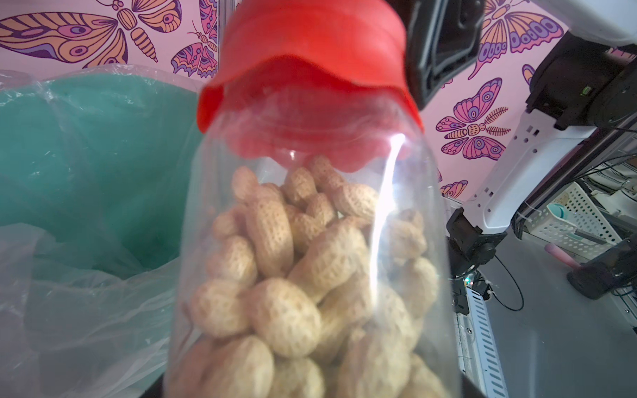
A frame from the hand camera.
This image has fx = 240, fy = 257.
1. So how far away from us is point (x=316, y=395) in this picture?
4.7 cm
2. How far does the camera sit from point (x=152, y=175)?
31.1 cm
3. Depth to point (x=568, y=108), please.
28.7 cm
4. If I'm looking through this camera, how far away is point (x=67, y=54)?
39.2 cm
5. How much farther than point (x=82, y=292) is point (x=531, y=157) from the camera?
22.8 cm
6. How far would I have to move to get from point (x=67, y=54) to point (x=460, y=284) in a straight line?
83.4 cm
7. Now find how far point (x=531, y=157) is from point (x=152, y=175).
51.1 cm
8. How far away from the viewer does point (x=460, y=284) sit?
50.6 cm
